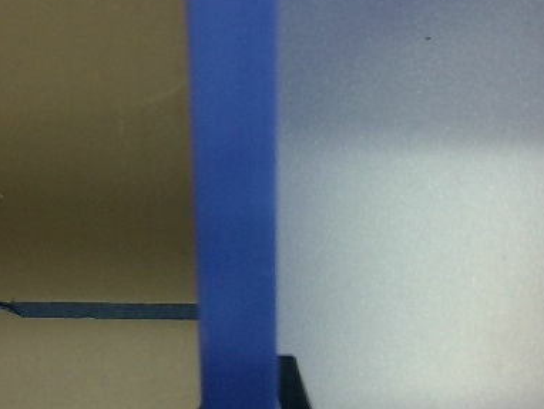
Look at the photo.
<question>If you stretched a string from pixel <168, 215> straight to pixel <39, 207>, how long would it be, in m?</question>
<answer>0.075 m</answer>
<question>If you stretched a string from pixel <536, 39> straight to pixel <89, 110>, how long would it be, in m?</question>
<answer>0.225 m</answer>
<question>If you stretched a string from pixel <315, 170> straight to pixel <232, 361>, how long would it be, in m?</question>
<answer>0.216 m</answer>
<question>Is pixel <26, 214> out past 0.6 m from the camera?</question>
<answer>nope</answer>
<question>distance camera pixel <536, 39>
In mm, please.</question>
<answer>303 mm</answer>
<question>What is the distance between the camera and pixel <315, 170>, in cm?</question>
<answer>31.4 cm</answer>
